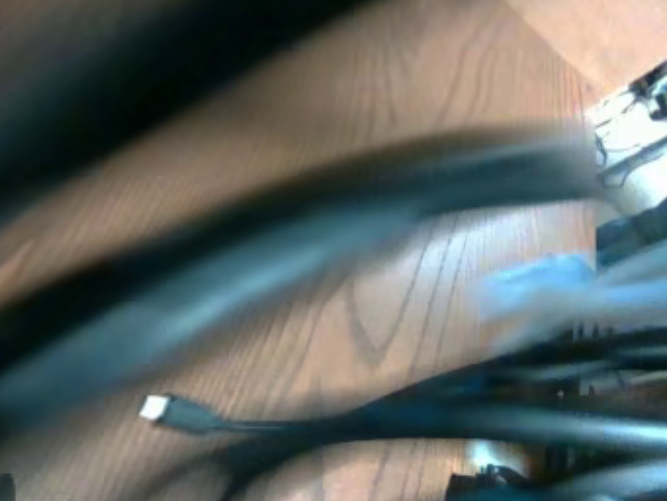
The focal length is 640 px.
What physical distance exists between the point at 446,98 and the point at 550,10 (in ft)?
0.977

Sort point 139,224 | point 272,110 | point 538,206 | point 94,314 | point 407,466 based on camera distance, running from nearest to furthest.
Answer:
1. point 94,314
2. point 139,224
3. point 407,466
4. point 272,110
5. point 538,206

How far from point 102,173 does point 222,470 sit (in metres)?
0.175

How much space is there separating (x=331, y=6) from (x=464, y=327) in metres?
0.298

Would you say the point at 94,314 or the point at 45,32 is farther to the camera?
the point at 45,32

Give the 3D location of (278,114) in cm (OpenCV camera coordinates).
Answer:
(-4.1, -9.8, 46.3)

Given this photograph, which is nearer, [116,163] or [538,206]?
[116,163]

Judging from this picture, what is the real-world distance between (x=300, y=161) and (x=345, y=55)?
5.58 inches

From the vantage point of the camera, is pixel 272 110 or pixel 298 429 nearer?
pixel 298 429

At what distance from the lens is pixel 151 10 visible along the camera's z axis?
1.386ft

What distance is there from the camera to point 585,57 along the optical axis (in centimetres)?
87.4

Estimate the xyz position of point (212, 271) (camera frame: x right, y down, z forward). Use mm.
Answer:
(-71, 12, 366)

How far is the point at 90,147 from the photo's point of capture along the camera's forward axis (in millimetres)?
346

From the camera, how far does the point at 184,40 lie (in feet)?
1.418

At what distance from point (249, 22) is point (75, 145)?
201 millimetres

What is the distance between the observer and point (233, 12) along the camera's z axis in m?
0.478

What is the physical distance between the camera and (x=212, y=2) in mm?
468

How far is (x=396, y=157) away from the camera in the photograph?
53.6 centimetres

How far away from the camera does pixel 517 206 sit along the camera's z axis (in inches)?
24.93

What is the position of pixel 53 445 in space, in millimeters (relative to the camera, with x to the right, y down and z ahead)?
(-125, 88, 267)

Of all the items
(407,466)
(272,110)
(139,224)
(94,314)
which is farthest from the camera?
(272,110)

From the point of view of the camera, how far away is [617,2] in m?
0.822

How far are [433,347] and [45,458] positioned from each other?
284 millimetres
